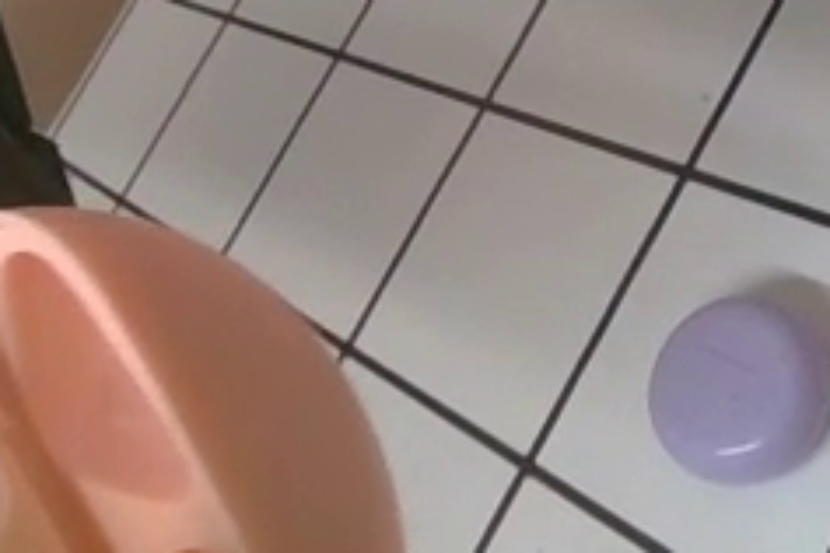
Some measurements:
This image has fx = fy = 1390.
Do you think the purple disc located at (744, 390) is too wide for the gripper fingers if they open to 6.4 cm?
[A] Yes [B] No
[B] No
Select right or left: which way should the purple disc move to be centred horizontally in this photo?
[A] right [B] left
[B] left
